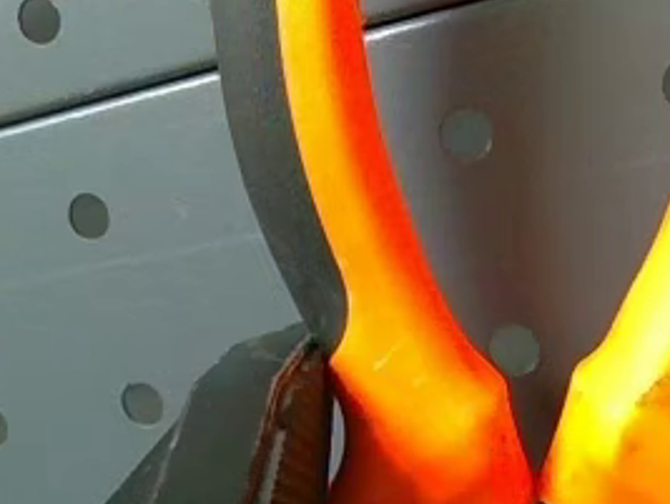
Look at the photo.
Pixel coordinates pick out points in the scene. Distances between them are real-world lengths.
- range the point at [26, 287] to the point at [166, 382]: 2.5 cm
- the point at [535, 164]-to-point at [166, 382] depth gap: 2.5 cm
- the point at [101, 292] camera range: 14.5 cm
- camera range to the point at [26, 287]: 14.9 cm
- farther from lens, the point at [362, 159] or the point at [540, 287]: The point at [540, 287]
- depth at the point at [422, 272]: 9.1 cm
- Euclidean distance the point at [101, 292] to the point at [362, 159]: 7.0 cm
